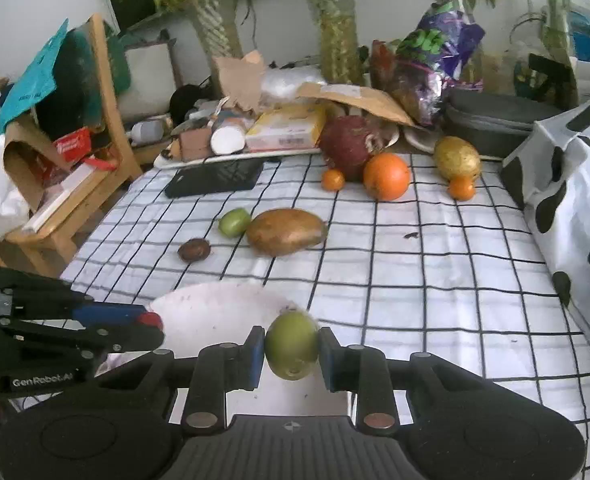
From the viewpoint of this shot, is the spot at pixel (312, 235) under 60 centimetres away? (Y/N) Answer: Y
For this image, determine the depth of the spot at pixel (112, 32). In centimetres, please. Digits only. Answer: 67.2
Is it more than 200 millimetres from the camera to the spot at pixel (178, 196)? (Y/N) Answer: Y
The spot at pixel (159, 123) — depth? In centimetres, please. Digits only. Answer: 88.7
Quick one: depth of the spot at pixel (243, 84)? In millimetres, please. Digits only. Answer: 470
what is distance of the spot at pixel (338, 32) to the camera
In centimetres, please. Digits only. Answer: 42.8
